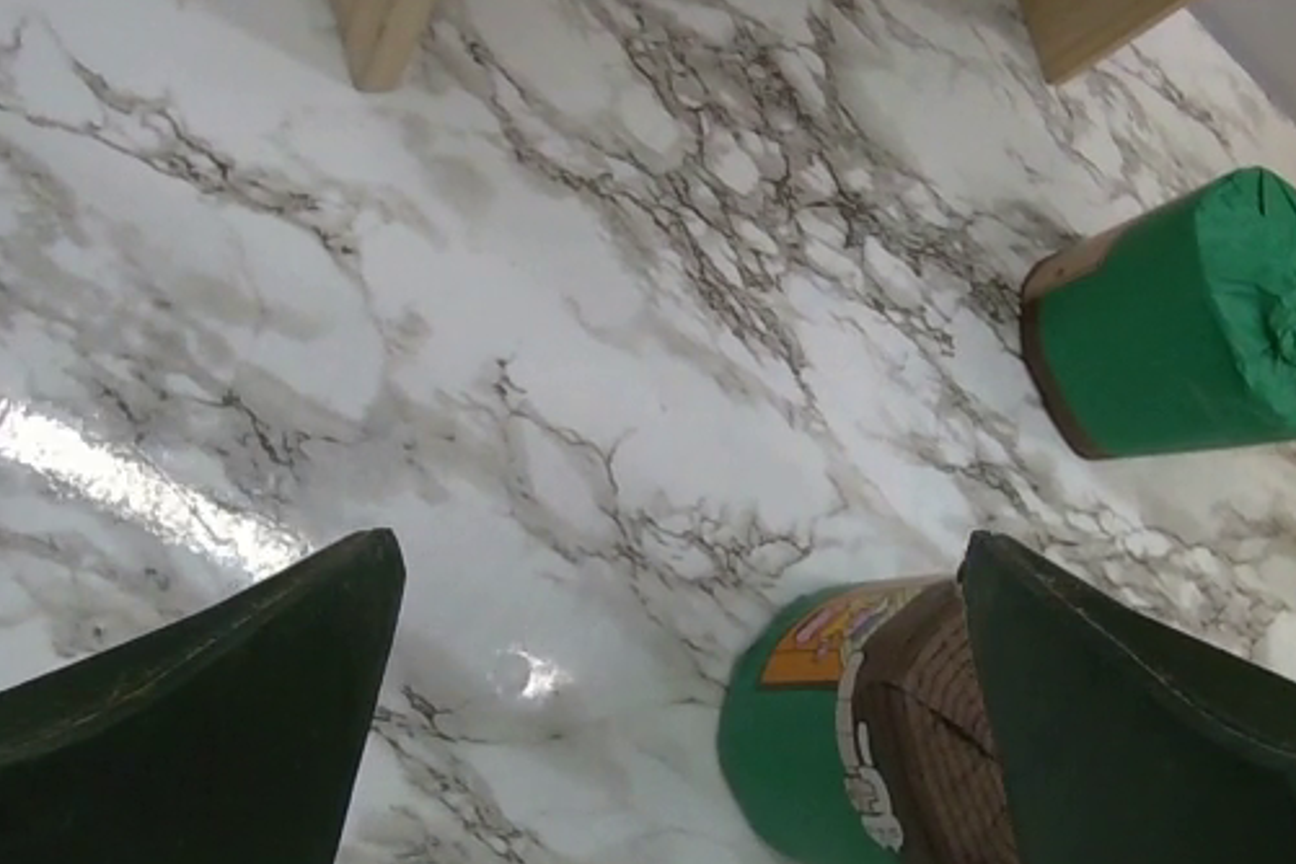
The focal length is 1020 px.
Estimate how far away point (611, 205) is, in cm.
41.0
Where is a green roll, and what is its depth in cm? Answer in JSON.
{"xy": [1188, 329], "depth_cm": 43.0}
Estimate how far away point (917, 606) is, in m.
0.319
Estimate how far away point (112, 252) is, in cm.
31.5
